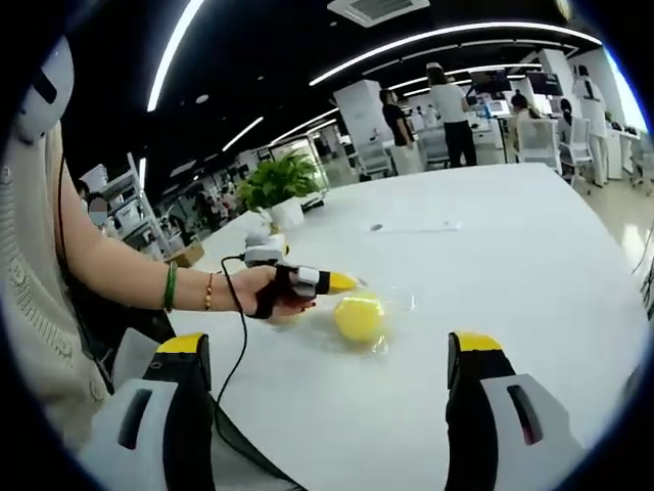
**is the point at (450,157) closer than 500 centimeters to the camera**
Yes

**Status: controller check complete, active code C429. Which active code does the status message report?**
The active code is C429.

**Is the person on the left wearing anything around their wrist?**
Yes, the person is wearing bracelets on their wrist.

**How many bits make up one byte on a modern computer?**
Eight bits

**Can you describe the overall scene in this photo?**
The view shows a busy indoor office or lab with a dark ceiling and bright strip lights. In front is a big white table where a person's hand wearing a wired device reaches toward a yellow item in clear plastic. People stand and sit near desks and screens in the background.

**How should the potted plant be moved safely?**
Hold it by its pot and keep it upright, so the leaves and stems aren't damaged.

